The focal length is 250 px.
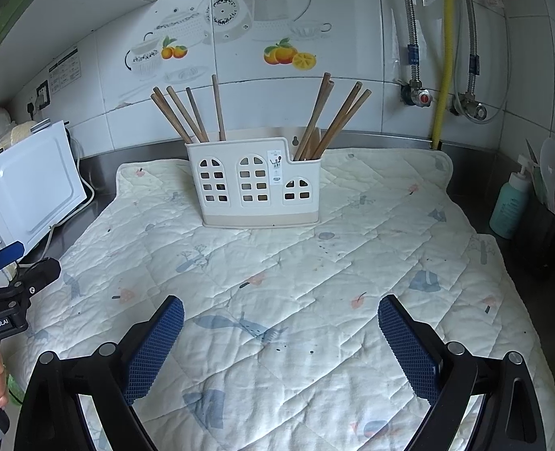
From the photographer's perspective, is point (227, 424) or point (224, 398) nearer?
point (227, 424)

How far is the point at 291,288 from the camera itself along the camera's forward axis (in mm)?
282

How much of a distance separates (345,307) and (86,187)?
29.15 inches

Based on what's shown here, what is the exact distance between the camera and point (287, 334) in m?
0.23

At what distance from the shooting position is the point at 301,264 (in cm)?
31.4

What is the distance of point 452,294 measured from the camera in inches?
9.46

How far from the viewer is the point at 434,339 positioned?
68 mm

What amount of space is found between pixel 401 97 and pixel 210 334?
51.5 centimetres

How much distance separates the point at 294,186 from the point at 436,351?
309 mm

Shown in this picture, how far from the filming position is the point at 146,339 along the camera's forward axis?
0.239ft

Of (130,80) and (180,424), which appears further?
(130,80)

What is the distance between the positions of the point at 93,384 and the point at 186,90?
54.4 centimetres

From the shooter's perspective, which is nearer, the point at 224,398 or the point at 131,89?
the point at 224,398

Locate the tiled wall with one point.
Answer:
(320, 15)

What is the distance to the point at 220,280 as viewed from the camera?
0.30 metres

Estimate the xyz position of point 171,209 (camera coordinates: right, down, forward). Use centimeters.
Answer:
(-20.7, -3.1, 45.6)

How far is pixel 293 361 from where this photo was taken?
20.5 cm

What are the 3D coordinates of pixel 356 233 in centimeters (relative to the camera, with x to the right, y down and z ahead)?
(11.9, 1.3, 36.1)
